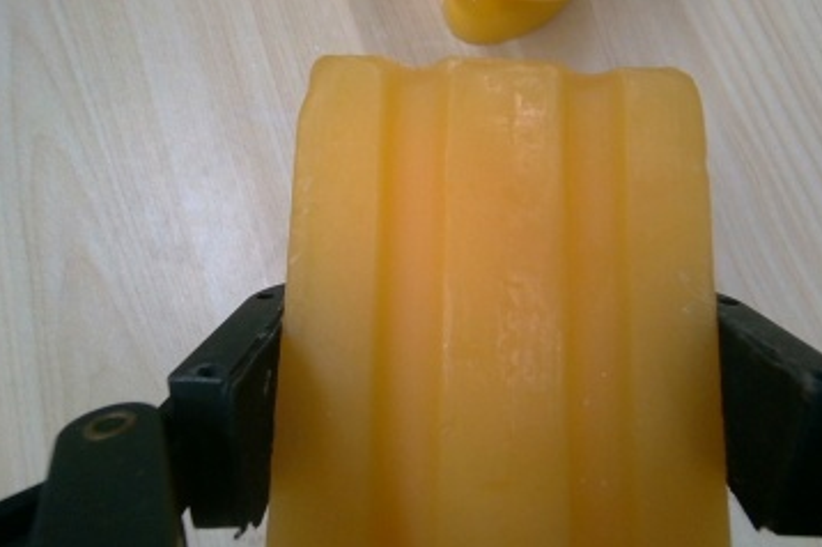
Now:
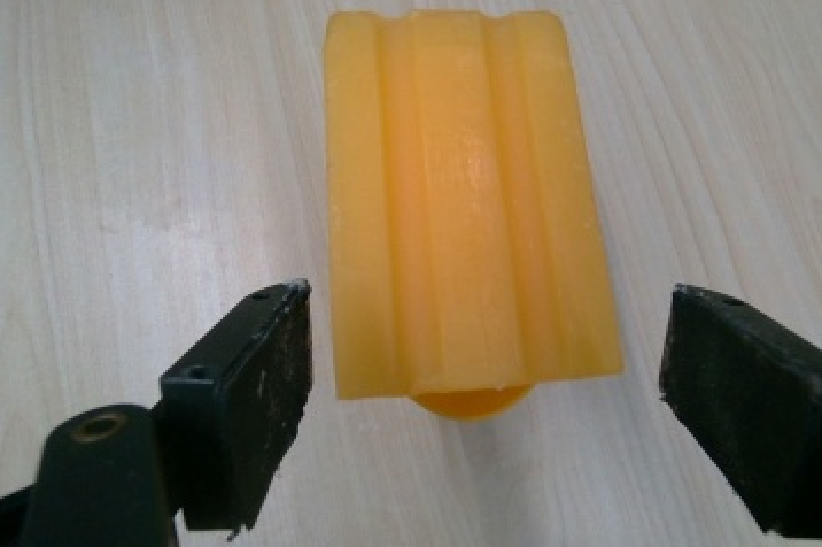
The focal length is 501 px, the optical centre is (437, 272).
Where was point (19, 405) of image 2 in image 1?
[42, 124]
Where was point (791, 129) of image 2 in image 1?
out of view
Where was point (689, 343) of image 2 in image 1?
on the gripper
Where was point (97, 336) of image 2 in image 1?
[116, 47]
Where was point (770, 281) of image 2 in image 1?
out of view
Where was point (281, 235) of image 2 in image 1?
out of view
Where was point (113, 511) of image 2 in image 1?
on the gripper
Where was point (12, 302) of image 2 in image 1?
[15, 20]
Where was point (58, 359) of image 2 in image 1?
[77, 74]
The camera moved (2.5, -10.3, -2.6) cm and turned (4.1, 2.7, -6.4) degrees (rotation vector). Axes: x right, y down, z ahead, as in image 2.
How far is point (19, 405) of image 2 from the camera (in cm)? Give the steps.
Same point in image 1: (42, 124)
Lens distortion: small
With the camera's turn undone = (42, 124) rotated by (-4.1, -2.7, 6.4) degrees = (29, 113)
Parallax in y = 113 - 405 = -292 px
Pixels from centre = 113 - 272 = -159 px
Depth = (focal length * move down - pixels from centre * move ahead) / parallax = (501 * (-10.3) - (-159) * (-2.6)) / (-292) = (-5160.3 - 413.4) / (-292) = -5573.7 / (-292) = 19.1 cm
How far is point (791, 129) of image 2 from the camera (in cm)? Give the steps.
Same point in image 1: out of view, so can't triangulate
Depth by eye ≈ 24.4 cm
